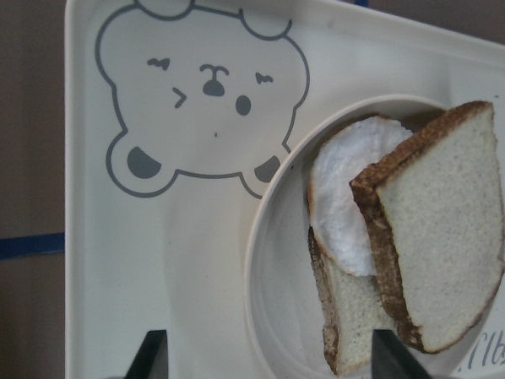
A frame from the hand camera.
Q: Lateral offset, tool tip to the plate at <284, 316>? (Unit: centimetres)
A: Best guess: 1.5cm to the right.
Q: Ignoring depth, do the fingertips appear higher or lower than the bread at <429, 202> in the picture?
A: The fingertips are lower in the picture.
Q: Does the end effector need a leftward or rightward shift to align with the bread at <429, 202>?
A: Right, as far as I can tell.
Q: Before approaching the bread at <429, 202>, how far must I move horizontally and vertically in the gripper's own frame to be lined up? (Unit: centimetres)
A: It's 9.1cm to the right and 5.2cm up in the gripper's frame.
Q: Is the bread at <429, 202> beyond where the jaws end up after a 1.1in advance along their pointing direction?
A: yes
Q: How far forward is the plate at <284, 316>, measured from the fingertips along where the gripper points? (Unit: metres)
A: Roughly 0.075m ahead of the tips.
